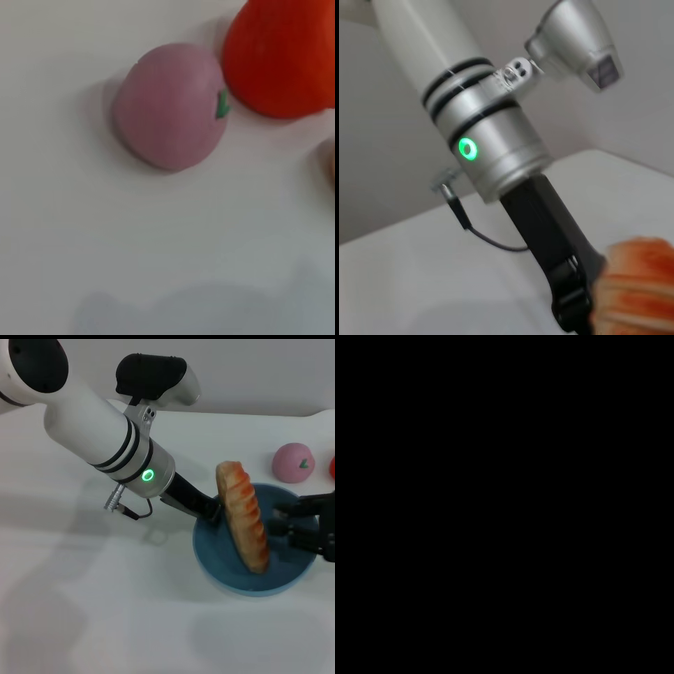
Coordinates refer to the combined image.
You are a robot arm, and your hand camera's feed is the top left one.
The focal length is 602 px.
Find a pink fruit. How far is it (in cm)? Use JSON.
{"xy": [170, 106], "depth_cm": 30.4}
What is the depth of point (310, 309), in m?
0.330
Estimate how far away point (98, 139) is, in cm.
32.7
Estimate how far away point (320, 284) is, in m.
0.341
